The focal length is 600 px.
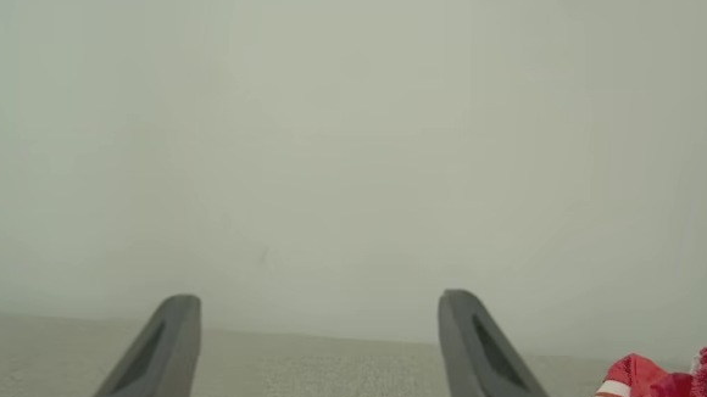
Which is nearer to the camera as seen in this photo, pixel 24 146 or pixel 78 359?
pixel 78 359

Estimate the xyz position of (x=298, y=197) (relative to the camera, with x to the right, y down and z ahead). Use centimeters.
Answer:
(-5.1, 0.0, 54.8)

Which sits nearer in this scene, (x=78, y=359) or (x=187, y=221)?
(x=78, y=359)

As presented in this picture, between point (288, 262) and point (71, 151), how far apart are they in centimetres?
22.5

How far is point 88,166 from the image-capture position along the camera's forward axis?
0.564 meters

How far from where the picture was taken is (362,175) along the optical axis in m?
0.536

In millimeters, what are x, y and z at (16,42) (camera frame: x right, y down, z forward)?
(-297, -137, 544)

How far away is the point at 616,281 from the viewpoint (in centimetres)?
53.0

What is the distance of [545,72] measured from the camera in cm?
49.9

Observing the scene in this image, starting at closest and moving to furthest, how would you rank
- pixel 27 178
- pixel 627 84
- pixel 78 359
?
1. pixel 78 359
2. pixel 627 84
3. pixel 27 178

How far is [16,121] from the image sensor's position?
22.13 inches

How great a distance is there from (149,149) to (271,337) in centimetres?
23.3

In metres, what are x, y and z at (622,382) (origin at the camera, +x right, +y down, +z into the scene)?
(0.155, 0.106, 0.336)

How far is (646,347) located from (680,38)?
0.264 m

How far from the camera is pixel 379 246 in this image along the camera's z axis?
1.803 ft

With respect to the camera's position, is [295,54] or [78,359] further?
[295,54]

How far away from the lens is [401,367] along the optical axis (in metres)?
0.384

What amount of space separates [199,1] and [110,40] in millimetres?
87

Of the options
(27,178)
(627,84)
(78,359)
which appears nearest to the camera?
(78,359)

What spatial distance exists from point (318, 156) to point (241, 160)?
7.0 cm

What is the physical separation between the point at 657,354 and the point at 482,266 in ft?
0.604

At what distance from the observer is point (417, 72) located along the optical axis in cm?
51.0

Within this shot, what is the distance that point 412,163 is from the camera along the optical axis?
1.732 feet
